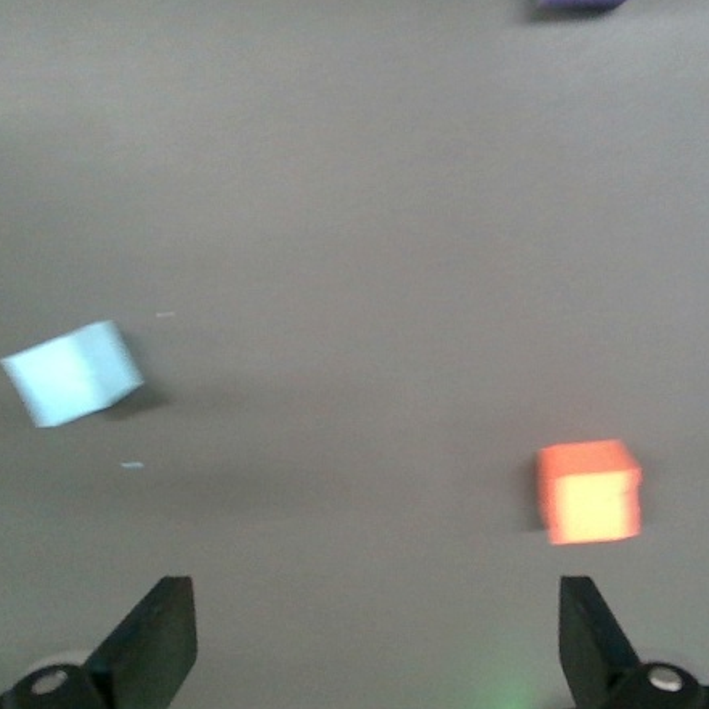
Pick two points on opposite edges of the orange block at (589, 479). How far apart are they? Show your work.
True size ≈ 8.3 cm
Edges: (587, 443), (594, 540)
Size in pixels = sqrt((594 - 587)^2 + (540 - 443)^2) = 97 px
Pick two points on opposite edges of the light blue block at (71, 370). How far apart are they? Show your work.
True size ≈ 6.3 cm
Edges: (58, 338), (88, 412)
Size in pixels = sqrt((88 - 58)^2 + (412 - 338)^2) = 80 px
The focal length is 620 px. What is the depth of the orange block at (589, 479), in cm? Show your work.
Depth = focal length * true size / size in pixels = 620 * 8.3 / 97 = 53.1 cm
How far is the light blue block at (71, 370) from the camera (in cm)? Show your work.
Depth = focal length * true size / size in pixels = 620 * 6.3 / 80 = 48.8 cm
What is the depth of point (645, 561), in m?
0.591
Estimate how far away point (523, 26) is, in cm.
46.1
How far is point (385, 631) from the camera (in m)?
0.624
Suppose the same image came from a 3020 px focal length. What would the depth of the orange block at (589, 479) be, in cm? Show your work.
Depth = focal length * true size / size in pixels = 3020 * 8.3 / 97 = 258.4 cm
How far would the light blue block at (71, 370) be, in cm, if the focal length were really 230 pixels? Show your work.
Depth = focal length * true size / size in pixels = 230 * 6.3 / 80 = 18.1 cm
